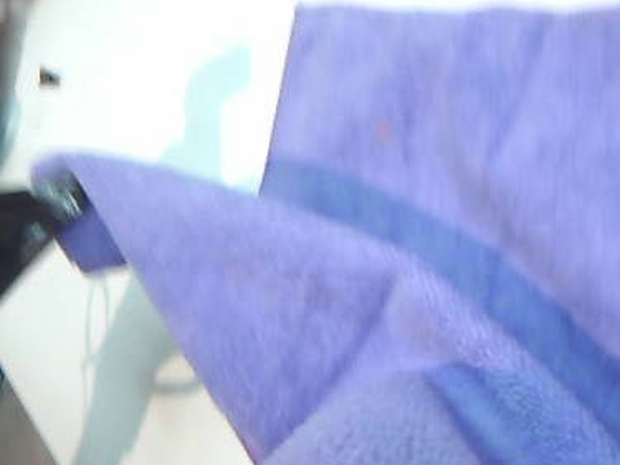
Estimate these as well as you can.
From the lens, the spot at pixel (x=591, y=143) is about 8.0 inches away.
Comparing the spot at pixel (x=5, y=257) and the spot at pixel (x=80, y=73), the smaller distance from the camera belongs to the spot at pixel (x=5, y=257).
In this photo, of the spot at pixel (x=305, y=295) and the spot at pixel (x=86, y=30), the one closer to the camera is the spot at pixel (x=305, y=295).
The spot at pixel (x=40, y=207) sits 11.0 inches from the camera.
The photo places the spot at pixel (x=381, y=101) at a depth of 11.2 inches.
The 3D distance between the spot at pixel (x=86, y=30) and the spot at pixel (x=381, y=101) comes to 14.1 inches.
